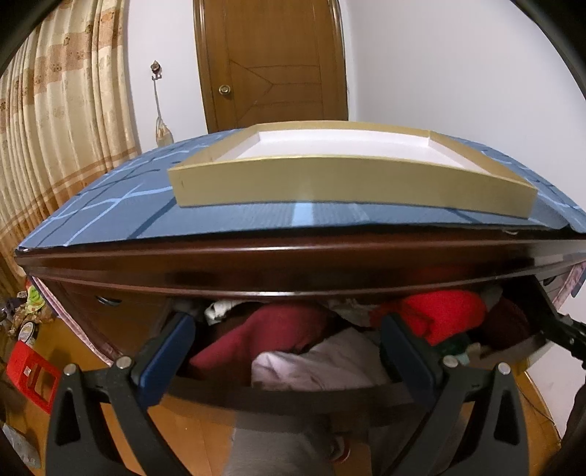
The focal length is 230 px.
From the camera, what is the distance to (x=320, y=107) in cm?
121.1

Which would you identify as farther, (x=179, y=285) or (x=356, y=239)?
(x=179, y=285)

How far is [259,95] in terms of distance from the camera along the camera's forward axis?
3.532 feet

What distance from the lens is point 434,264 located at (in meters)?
0.11

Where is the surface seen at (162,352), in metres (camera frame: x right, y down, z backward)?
(-0.050, 0.041, -0.073)

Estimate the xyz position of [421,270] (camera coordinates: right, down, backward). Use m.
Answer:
(0.078, 0.012, -0.114)

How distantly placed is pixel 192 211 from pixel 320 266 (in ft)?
0.31

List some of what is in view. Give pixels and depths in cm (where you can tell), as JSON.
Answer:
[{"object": "open drawer", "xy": [366, 392]}, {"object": "blue-covered counter", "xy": [256, 220], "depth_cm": 12.2}]

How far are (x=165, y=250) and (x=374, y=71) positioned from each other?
143.8cm

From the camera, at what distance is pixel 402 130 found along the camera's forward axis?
0.986 ft

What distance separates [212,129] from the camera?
3.671 feet

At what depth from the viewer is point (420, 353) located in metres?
0.07

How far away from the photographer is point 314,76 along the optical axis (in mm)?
1073

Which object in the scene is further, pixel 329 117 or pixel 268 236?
pixel 329 117

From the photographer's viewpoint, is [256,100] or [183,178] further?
[256,100]

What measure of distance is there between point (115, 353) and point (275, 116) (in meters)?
1.37

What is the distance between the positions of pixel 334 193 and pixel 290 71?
1367 mm

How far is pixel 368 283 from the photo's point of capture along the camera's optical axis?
12.5cm
